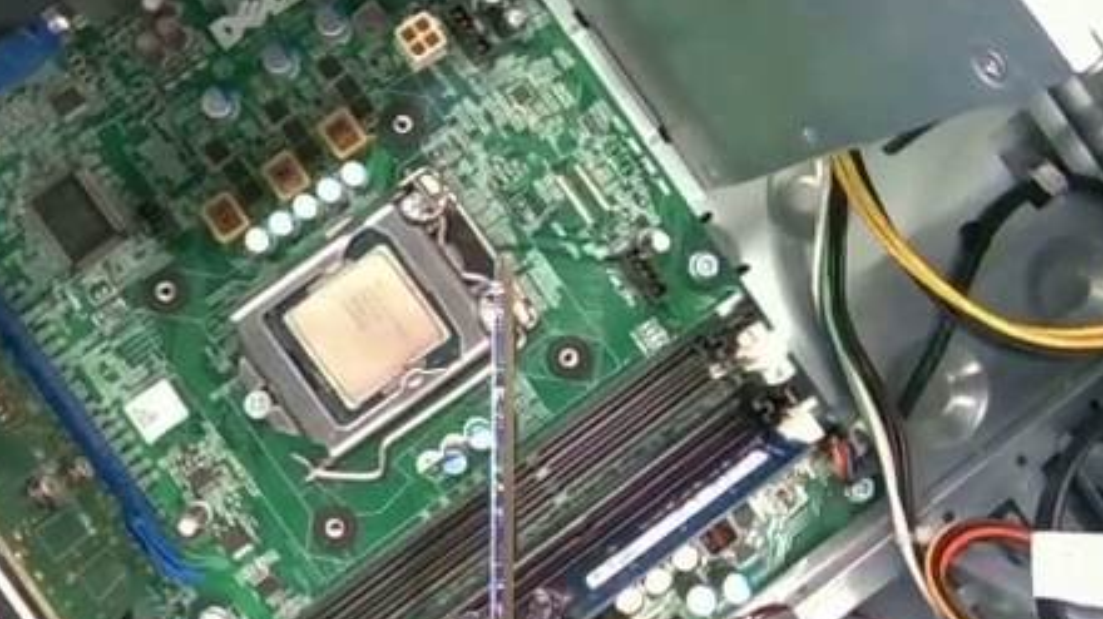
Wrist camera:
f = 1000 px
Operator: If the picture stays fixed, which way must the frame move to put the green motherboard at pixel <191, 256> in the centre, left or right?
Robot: Left
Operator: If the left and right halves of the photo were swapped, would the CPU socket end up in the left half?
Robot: No
